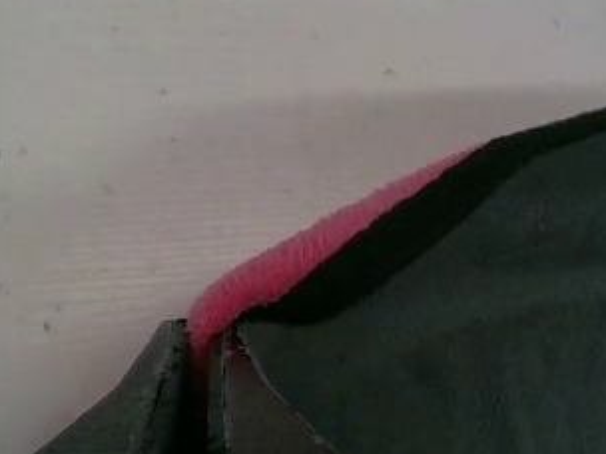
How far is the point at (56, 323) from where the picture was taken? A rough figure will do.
Estimated at 24 centimeters.
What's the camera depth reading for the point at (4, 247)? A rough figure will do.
The camera is 24 centimeters from the point at (4, 247).
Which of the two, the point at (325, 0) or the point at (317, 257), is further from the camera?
The point at (325, 0) is further.
